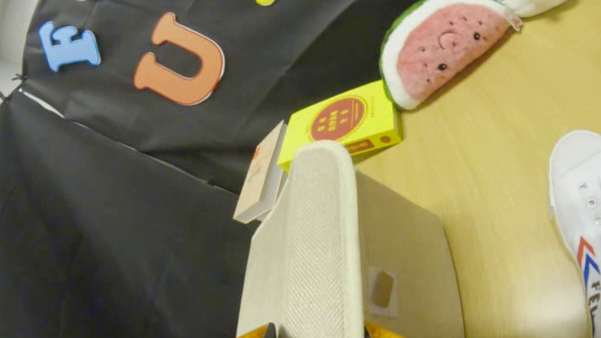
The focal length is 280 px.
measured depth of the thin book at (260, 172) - 661 millimetres
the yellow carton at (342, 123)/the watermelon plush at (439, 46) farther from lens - The yellow carton
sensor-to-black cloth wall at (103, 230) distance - 787 millimetres
